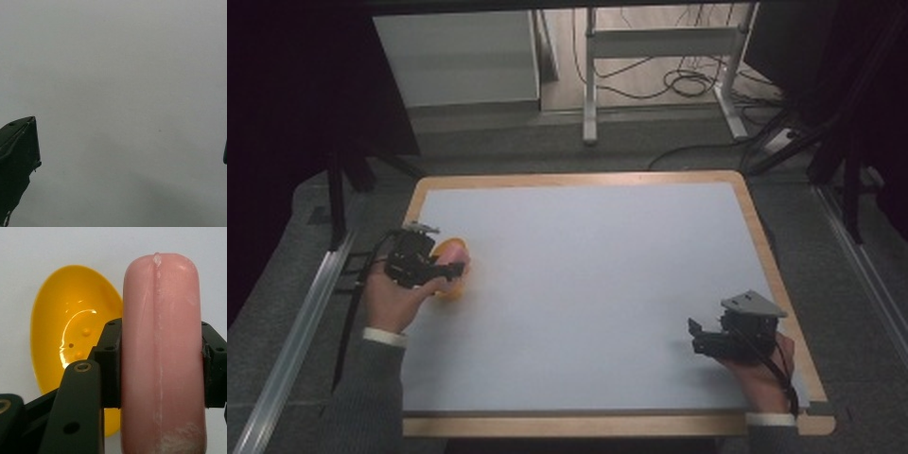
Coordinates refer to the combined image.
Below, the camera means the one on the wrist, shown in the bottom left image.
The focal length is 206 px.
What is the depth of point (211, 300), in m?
0.227
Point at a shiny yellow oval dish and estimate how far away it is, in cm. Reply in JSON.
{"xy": [72, 336], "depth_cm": 17.4}
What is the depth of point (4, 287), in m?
0.211
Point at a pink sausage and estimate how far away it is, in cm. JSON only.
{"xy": [160, 350], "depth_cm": 7.3}
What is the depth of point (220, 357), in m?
0.076
